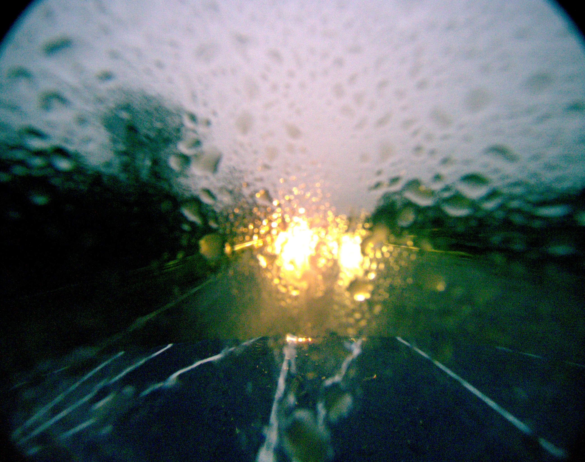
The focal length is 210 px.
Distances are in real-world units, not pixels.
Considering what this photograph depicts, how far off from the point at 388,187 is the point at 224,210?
55.1 metres

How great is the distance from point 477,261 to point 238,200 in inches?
2115

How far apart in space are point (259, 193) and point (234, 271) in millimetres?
68036

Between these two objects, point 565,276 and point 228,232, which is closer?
point 565,276

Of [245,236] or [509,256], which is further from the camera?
[245,236]

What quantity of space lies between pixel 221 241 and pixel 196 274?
24186 millimetres

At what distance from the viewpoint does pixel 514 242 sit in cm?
919

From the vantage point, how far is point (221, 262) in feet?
38.0

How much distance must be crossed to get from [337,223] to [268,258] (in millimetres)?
44851

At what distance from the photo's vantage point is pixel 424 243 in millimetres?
15362

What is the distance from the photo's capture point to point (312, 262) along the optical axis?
10.1 m

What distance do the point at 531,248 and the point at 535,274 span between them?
269 centimetres

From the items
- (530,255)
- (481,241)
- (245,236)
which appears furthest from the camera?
(245,236)

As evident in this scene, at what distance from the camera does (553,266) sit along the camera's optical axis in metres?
7.21

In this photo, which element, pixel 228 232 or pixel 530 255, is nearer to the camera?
pixel 530 255

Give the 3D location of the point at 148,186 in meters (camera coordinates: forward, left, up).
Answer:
(18.63, 13.15, 4.22)

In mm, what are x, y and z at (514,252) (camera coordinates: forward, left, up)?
(9712, -10461, -900)

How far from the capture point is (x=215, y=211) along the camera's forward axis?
108 feet

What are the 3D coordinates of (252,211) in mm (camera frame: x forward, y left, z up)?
(76581, 15351, 8149)

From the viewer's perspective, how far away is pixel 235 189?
55.6m

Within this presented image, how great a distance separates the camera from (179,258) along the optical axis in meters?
24.4

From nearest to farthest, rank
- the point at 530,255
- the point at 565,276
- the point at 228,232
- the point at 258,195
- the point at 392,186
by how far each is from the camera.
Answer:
the point at 565,276 → the point at 530,255 → the point at 228,232 → the point at 392,186 → the point at 258,195

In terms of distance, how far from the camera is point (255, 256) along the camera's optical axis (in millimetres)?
13818
